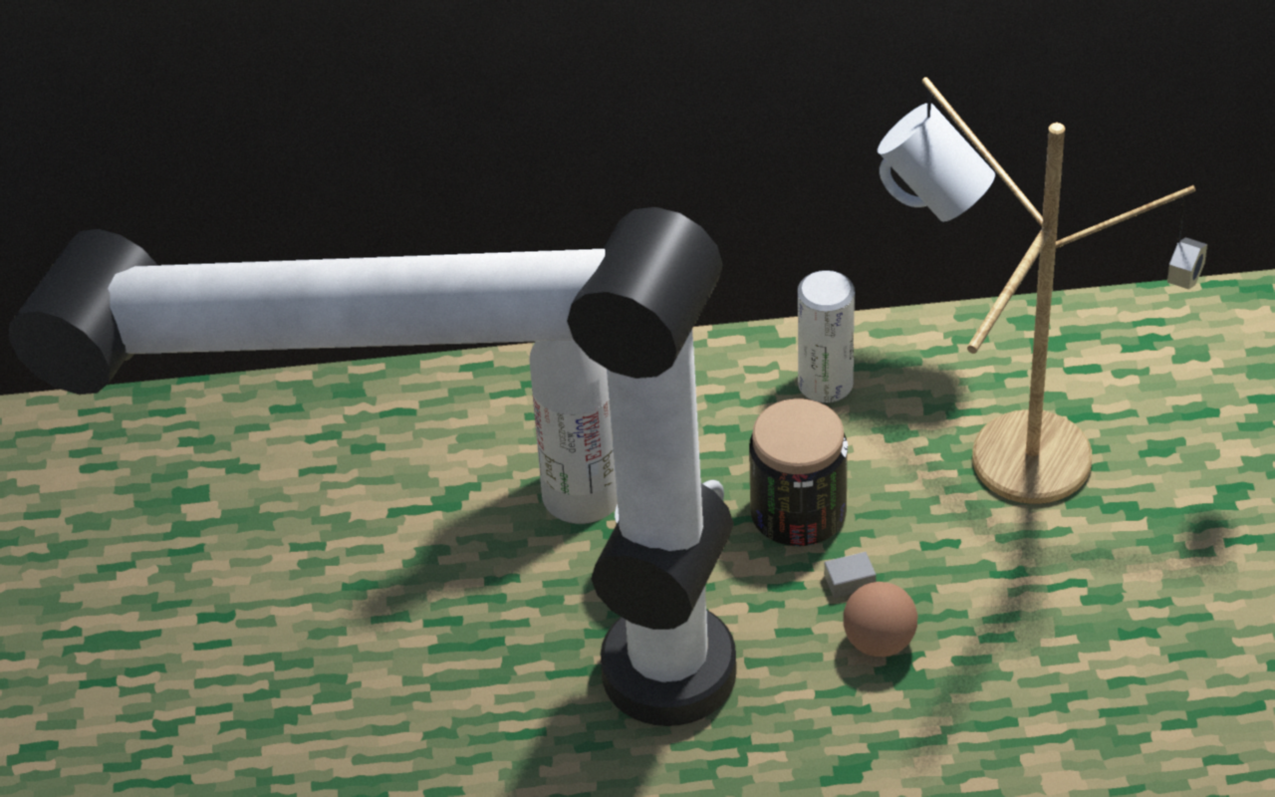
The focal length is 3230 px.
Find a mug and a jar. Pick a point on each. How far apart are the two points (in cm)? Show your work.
Mug: at (933, 164), depth ≈ 292.9 cm
Jar: at (798, 472), depth ≈ 290.8 cm
Gap across the image ≈ 30.5 cm
Depth gap = 292.9 - 290.8 = 2.1 cm
Straight-line distance = √(gap across the image² + depth gap²) = √(30.5² + 2.1²) = 30.6 cm
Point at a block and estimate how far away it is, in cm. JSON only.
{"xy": [849, 574], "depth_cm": 293.4}
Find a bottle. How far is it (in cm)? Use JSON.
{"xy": [573, 432], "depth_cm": 292.3}
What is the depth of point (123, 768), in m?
2.84
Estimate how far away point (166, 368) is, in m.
3.64
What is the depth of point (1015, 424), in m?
3.06
